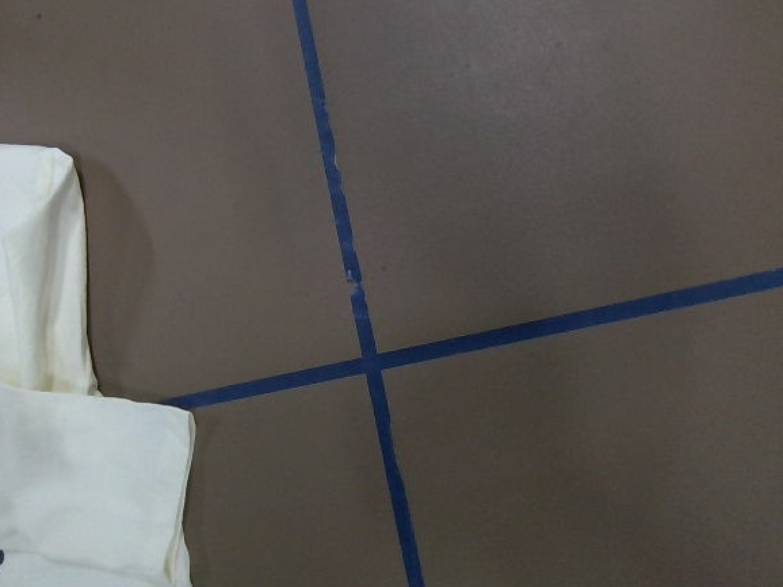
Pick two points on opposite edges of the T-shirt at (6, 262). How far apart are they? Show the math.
Actual size ≈ 18.6 cm
Endpoints: (6, 145), (6, 382)
Size in the image = 382 - 145 = 237 px
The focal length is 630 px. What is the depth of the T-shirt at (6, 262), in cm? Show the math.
Depth = focal length · actual size / size in the image = 630 · 18.6 / 237 = 49.4 cm
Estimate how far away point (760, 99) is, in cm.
35.0
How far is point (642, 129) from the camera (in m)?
0.366
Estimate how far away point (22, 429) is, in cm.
45.4
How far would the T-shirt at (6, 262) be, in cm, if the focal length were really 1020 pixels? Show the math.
Depth = focal length · actual size / size in the image = 1020 · 18.6 / 237 = 80.1 cm
